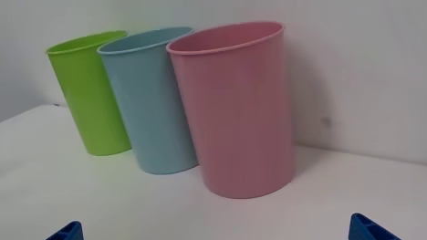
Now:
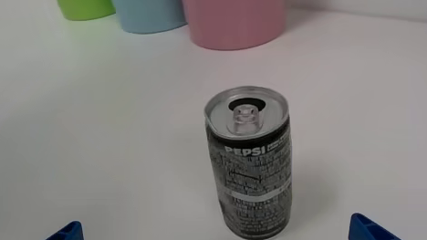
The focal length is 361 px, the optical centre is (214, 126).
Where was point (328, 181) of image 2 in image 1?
out of view
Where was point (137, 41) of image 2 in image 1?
[152, 183]
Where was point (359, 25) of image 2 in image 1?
[367, 170]
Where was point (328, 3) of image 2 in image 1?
[336, 144]
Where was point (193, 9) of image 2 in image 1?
[205, 161]
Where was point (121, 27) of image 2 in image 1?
[138, 166]
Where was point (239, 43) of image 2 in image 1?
[250, 192]
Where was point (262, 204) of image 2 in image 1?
out of view
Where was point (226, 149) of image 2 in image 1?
out of view
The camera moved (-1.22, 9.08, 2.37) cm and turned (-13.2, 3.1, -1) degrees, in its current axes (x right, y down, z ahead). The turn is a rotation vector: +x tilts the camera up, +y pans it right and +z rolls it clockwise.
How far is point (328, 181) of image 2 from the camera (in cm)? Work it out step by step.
Match in image 1: out of view, so can't triangulate
Depth by eye ≈ 29.8 cm
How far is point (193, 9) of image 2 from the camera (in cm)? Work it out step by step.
Match in image 1: (205, 161)
Lens distortion: small
Corrected for the turn = (205, 161) rotated by (13.2, -3.1, 1) degrees = (185, 77)
Parallax in y = 77 − 9 = 68 px
Pixels from centre = 77 − 126 = -49 px
Depth = (focal length × move down − pixels from centre × move ahead) ÷ parallax = (361 × 9.08 − (-49) × 2.37) ÷ 68 = (3277.88 − (-116.13)) ÷ 68 = 3394.01 ÷ 68 = 49.9 cm
